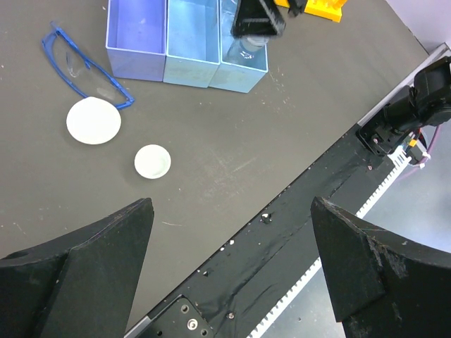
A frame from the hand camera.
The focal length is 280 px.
What width must the gripper clear to close on the small white dish at column 152, row 158? Reply in plain English.
Answer:
Measured across, the small white dish at column 152, row 158 comes to 4.6 cm.
Estimate how far from the lens the small white dish at column 152, row 158 is. Reply in plain English.
Answer:
From where the picture was taken, the small white dish at column 152, row 158 is about 36.6 cm away.
From this vantage point, how far off is the blue divided tray at column 193, row 19? Reply in plain English.
Answer:
Seen from the camera, the blue divided tray at column 193, row 19 lies at a depth of 46.9 cm.
